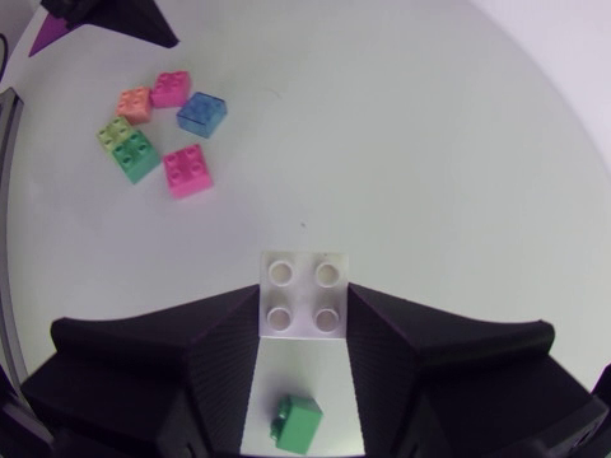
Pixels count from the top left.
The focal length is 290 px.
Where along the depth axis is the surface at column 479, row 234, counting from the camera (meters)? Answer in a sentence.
Along the camera's viewing axis, the surface at column 479, row 234 is 0.228 meters out.
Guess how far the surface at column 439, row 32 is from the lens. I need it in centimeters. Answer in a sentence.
Measured from the camera, the surface at column 439, row 32 is 34.2 centimeters away.
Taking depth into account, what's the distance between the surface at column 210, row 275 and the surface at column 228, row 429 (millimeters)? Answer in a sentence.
A straight line from the surface at column 210, row 275 to the surface at column 228, row 429 would be 138 millimeters long.
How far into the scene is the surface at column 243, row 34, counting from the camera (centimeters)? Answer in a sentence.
The surface at column 243, row 34 appears at a camera distance of 28.1 centimeters.
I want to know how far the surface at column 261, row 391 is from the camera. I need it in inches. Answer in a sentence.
Looking through the camera, the surface at column 261, row 391 is about 6.7 inches away.
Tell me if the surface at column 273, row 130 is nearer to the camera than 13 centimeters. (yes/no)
no
